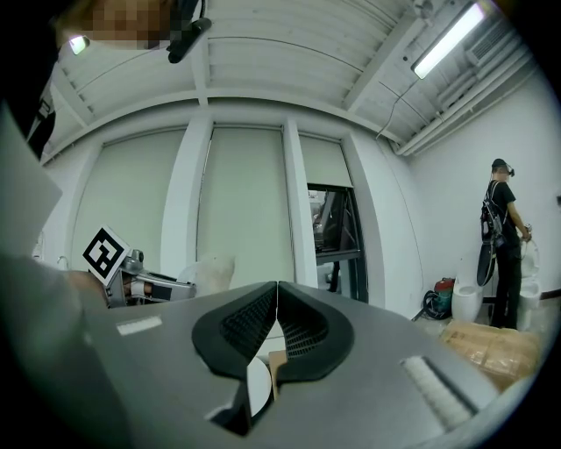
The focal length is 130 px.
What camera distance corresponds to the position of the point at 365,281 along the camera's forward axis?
4.107 ft

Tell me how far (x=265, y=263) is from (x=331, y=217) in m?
1.025

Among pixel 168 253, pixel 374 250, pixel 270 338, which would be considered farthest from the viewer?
pixel 374 250

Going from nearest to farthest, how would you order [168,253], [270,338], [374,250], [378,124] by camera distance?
[168,253] < [270,338] < [374,250] < [378,124]

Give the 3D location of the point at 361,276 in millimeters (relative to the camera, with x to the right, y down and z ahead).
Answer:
(940, 632, 1309)

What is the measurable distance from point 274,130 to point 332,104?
2.579ft

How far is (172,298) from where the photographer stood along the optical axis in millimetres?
162

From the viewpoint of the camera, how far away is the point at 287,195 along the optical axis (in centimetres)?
120.7

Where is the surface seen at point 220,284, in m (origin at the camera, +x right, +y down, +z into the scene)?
(-0.118, 0.127, 0.239)

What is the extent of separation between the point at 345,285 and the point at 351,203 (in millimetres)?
1054

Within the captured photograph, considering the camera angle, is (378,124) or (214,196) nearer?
(214,196)

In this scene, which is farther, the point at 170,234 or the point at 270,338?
the point at 270,338

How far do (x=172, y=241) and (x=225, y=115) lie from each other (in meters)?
1.371

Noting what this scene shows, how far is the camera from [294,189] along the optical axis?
3.595ft

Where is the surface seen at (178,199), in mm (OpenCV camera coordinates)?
(-755, -164, 848)

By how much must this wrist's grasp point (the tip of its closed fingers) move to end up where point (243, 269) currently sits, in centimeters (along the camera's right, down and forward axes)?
(-27.2, 32.2, 86.9)

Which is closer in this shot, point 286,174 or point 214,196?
point 214,196

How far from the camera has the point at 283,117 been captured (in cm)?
128.6

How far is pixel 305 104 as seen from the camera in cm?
120.8

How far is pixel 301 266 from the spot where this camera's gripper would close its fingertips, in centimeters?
91.0

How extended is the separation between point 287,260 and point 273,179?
0.740 m

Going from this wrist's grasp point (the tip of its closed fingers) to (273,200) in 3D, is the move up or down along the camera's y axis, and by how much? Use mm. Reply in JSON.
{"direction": "up", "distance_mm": 239}

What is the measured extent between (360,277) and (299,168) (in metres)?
1.358

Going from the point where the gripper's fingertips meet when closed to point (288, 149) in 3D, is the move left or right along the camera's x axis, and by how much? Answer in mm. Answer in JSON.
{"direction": "right", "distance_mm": 101}

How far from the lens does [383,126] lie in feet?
4.684

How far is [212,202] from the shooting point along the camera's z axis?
1.048 metres

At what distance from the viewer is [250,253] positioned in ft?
3.339
